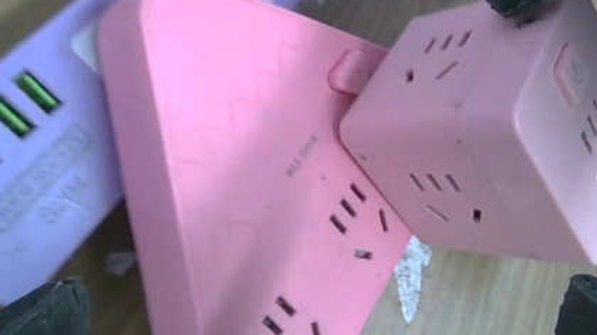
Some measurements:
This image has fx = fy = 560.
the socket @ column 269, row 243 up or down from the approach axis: down
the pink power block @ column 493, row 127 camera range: 12.9 cm
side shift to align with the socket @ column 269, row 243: left by 1.4 cm
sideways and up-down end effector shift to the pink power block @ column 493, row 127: right by 4.0 cm; up by 1.4 cm
